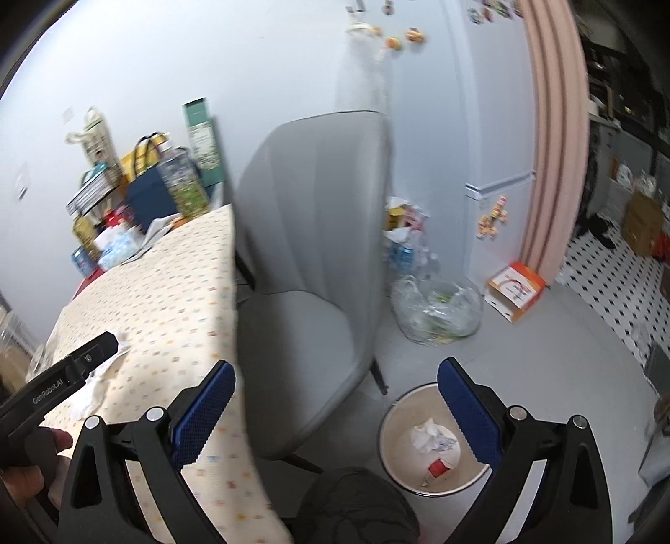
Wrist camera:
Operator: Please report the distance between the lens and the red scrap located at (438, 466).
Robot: Roughly 19.9 inches.
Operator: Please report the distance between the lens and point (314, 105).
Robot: Roughly 34.2 inches.
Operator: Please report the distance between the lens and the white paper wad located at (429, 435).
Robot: Roughly 22.3 inches.
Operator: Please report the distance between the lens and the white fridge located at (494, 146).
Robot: Roughly 24.4 inches.
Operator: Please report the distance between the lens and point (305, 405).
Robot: Roughly 19.2 inches.
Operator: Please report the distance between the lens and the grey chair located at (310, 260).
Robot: Roughly 26.0 inches.
